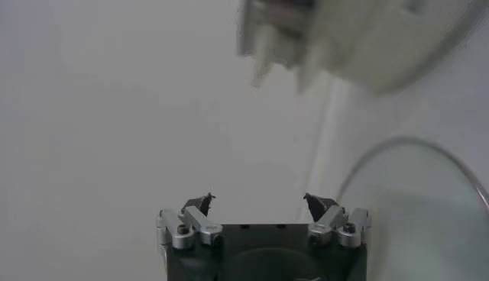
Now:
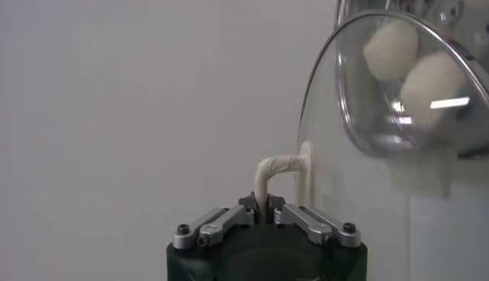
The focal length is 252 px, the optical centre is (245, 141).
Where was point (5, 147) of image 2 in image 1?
out of view
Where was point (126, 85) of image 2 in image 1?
out of view
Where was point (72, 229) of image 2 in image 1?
out of view
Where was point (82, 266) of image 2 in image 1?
out of view
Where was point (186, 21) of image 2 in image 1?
out of view
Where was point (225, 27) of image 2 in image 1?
out of view
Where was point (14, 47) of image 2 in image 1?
out of view
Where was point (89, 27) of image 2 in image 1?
out of view
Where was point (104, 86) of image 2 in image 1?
out of view
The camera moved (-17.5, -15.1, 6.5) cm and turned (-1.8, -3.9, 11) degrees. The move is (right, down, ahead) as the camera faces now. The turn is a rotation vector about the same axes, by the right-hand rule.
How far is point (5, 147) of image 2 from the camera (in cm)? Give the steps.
Same point in image 1: out of view, so can't triangulate
Depth ≈ 52.7 cm
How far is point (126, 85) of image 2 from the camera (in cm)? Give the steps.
Same point in image 1: out of view, so can't triangulate
Depth ≈ 54.4 cm
